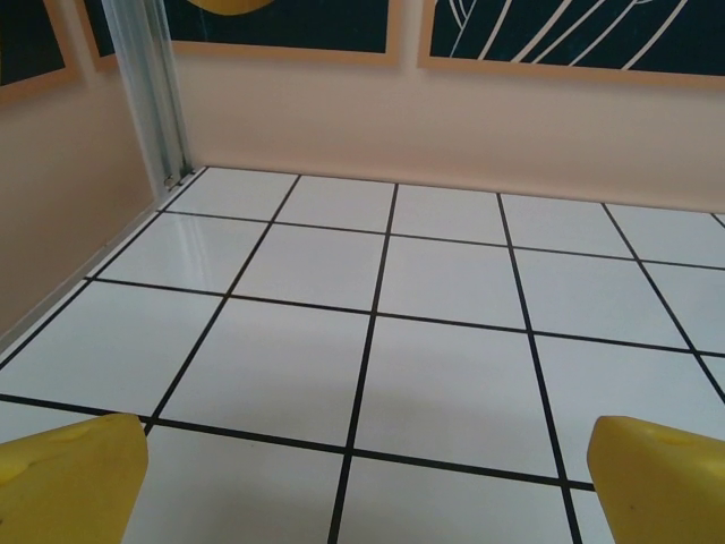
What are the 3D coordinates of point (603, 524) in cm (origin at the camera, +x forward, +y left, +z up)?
(18.9, -10.3, -10.6)

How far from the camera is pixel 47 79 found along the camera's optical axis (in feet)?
1.135

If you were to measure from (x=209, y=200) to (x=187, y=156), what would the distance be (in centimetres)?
12.8

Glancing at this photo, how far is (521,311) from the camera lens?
0.299m

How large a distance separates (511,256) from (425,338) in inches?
4.79

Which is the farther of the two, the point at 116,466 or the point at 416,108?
the point at 416,108

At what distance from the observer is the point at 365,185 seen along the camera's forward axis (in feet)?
1.461

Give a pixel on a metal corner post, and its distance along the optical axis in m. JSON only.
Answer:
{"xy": [153, 90], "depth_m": 0.450}

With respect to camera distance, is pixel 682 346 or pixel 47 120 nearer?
pixel 682 346

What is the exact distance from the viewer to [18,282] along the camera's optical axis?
31.7 cm

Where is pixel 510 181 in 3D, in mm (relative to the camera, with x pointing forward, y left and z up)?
(474, -159, 98)

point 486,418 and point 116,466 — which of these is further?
point 486,418

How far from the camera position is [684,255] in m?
0.360

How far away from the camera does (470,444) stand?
8.54 inches

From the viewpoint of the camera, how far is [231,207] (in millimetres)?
400

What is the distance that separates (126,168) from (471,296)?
35.5 cm

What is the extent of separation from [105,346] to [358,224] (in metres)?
0.209

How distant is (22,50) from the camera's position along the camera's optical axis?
0.325m
